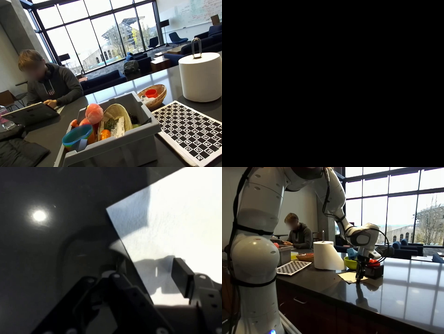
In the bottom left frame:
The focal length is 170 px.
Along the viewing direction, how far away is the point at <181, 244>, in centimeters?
That's 17.1 centimeters.
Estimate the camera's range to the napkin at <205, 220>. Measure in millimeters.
It's roughly 169 millimeters from the lens.
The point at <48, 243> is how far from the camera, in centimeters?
16.3 centimeters from the camera.
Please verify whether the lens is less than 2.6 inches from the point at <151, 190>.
Nope.
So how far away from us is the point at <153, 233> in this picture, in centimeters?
Around 16.8 centimeters.
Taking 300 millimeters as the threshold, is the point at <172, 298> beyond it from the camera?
Nope.
